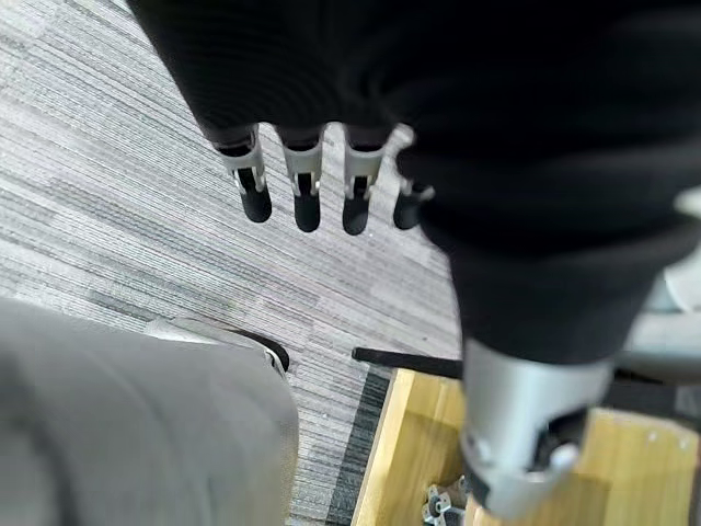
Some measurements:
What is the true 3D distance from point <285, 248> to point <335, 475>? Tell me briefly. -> Between point <285, 248> and point <335, 475>, the distance is 0.380 meters.
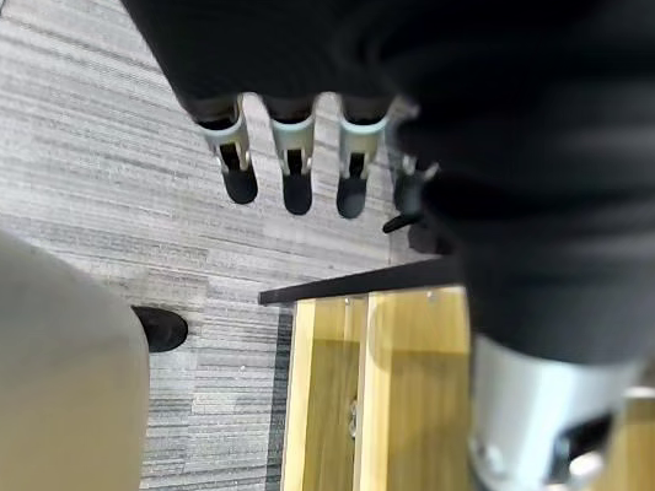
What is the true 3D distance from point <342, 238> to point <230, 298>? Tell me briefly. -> Between point <342, 238> and point <230, 298>, the distance is 0.238 meters.
